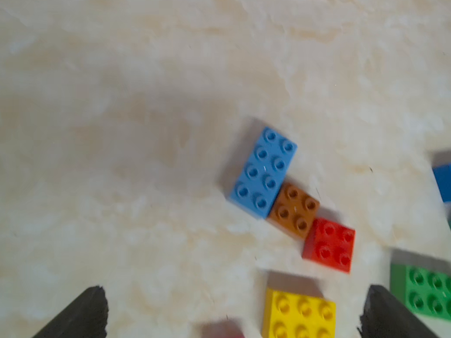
Operator: For the green brick at (433,294), what's the left/right correction for the gripper? Roughly is fine. Write numbers in words.
Robot: Right by sixteen centimetres.
Operator: lateral offset of the yellow brick at (299,318) from the gripper fingers? Roughly is fine. Write numbers in words.
Robot: Right by five centimetres.
Operator: Along the line the hand is pointing, how far ahead of the fingertips does the yellow brick at (299,318) lie? Roughly is fine. Write numbers in words.
Robot: Seven centimetres.
